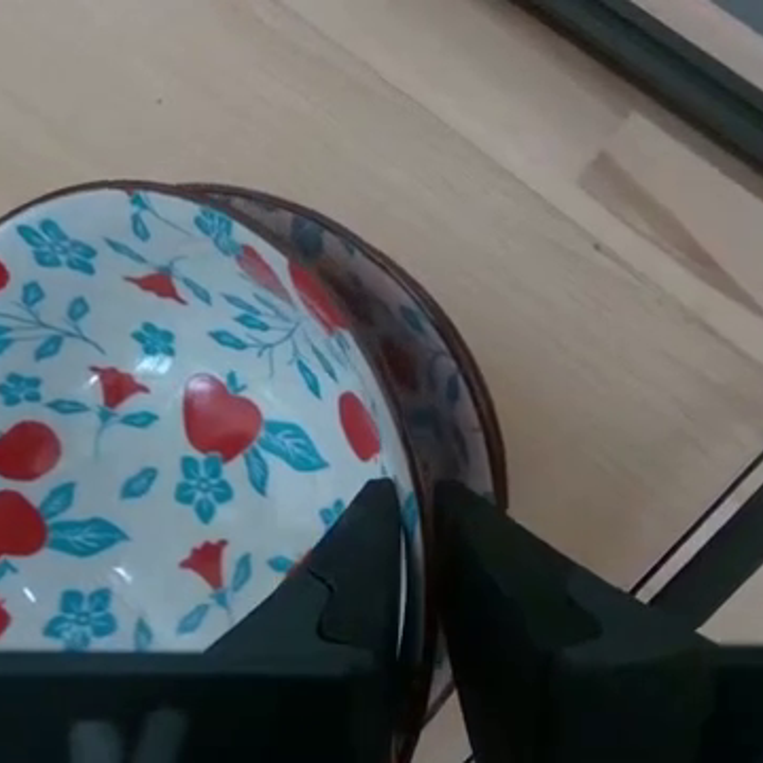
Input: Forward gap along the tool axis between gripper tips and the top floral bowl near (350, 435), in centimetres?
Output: 3.0
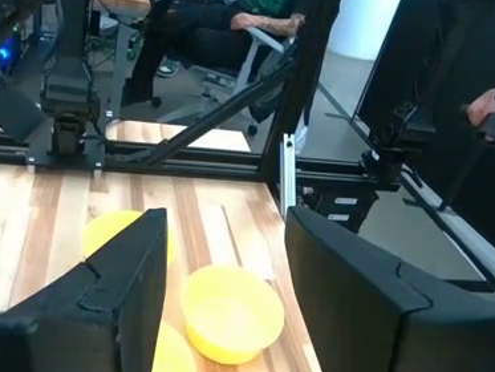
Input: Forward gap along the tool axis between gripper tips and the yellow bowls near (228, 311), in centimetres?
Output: 33.0
